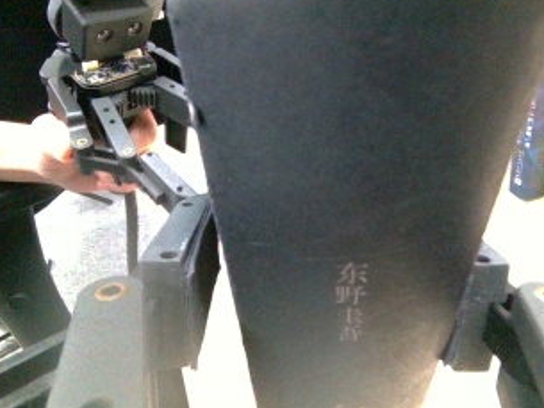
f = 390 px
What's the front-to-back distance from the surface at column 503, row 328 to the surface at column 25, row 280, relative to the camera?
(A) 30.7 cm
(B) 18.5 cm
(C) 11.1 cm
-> (A)
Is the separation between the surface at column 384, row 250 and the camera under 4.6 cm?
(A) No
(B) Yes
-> (A)
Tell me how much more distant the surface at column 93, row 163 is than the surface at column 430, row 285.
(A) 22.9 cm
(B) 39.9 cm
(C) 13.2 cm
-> (C)
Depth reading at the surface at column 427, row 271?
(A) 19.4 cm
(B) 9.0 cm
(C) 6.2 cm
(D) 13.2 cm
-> (C)
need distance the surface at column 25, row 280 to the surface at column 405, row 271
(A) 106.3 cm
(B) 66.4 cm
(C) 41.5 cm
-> (C)
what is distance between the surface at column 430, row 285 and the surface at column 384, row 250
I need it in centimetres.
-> 1.3 cm
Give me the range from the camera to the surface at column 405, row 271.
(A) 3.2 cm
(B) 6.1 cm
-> (B)
